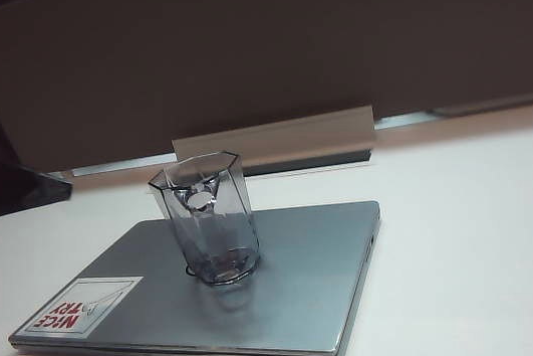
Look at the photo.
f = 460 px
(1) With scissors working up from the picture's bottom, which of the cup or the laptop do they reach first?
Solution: the laptop
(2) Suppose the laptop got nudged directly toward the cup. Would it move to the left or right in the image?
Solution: left
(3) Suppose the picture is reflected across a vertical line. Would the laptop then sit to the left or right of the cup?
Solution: left
